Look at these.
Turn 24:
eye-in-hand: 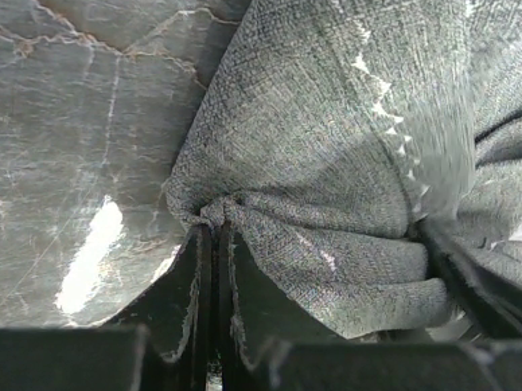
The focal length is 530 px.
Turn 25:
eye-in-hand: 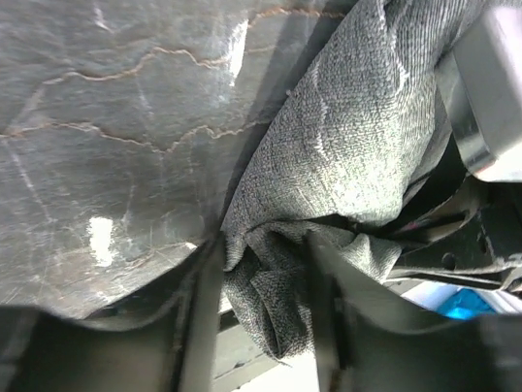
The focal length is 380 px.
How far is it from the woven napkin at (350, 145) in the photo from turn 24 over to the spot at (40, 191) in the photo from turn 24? ~8.8 cm.
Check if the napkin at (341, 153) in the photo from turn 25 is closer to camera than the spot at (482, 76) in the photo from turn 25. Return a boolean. False
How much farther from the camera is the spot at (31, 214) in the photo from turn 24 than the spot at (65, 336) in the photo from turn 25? 8.6 cm.
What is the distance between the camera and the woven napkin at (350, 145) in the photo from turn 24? ~15.8 cm.
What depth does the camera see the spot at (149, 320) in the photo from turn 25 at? ~6.6 cm.
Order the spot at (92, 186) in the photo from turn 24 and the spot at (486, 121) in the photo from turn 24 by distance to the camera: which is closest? The spot at (92, 186) in the photo from turn 24.
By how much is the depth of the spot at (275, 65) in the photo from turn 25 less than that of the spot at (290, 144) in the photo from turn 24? 3.2 cm.
